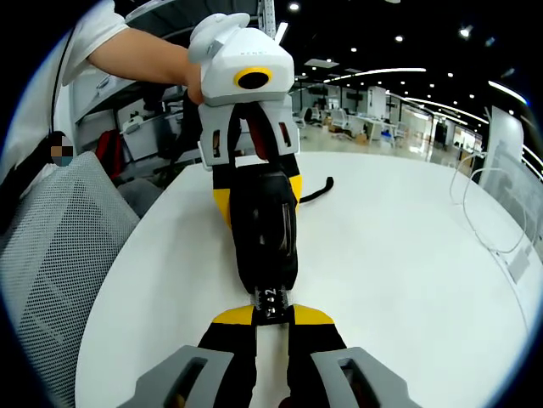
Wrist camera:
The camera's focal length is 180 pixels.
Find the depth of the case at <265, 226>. Approximately 0.4 ft.
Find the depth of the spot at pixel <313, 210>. Approximately 0.8 ft.
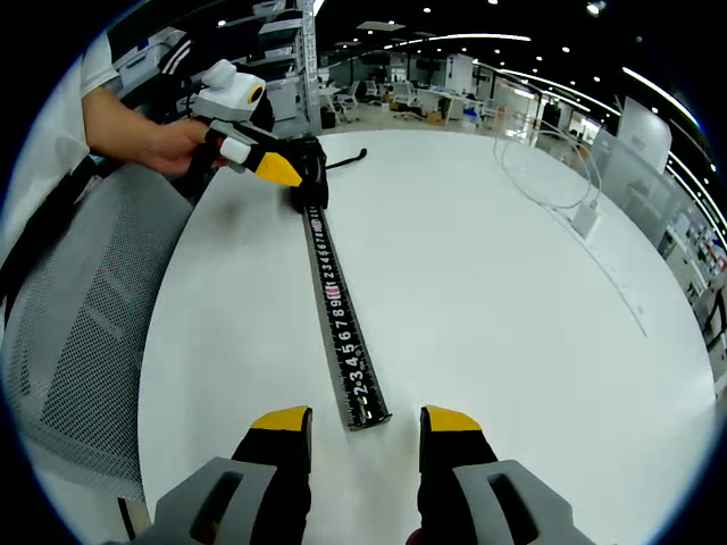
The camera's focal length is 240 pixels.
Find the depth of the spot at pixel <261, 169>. Approximately 0.6 ft.
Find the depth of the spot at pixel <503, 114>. Approximately 11.5 ft.
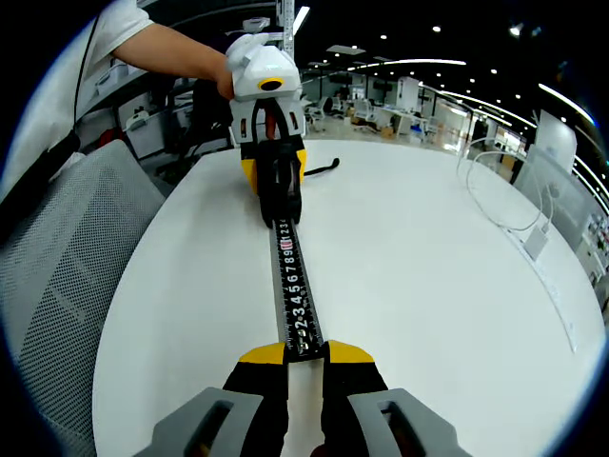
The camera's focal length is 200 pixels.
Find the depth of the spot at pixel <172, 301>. Approximately 0.5 ft.
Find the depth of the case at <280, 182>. Approximately 0.6 ft.
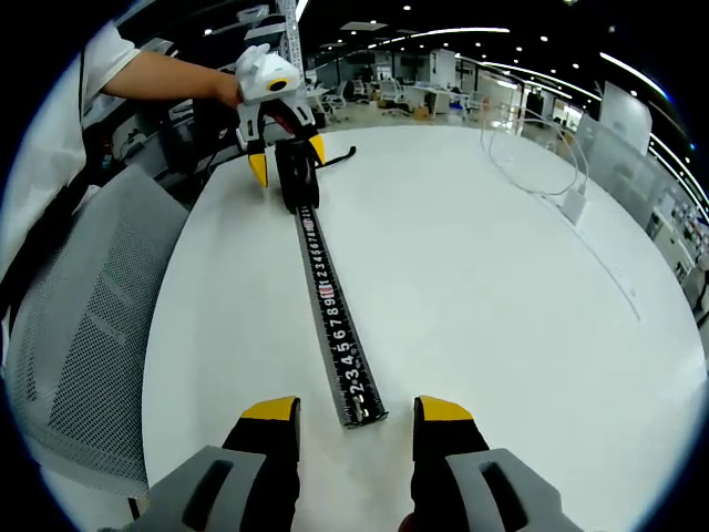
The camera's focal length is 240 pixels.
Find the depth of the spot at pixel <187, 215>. Approximately 1.1 ft.
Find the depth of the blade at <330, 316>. Approximately 0.6 ft.
